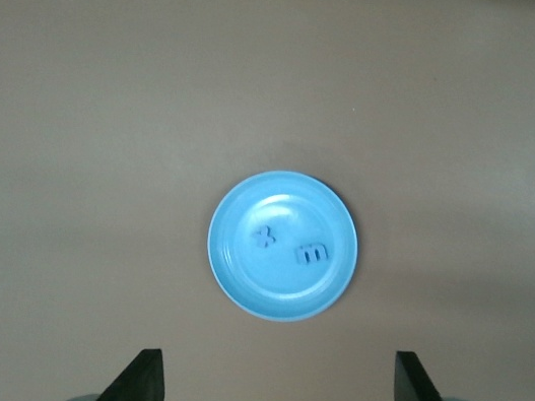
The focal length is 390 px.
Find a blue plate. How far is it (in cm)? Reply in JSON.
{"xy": [281, 235], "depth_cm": 53.9}
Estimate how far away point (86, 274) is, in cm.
57.8
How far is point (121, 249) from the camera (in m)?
0.57
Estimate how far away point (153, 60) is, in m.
0.54
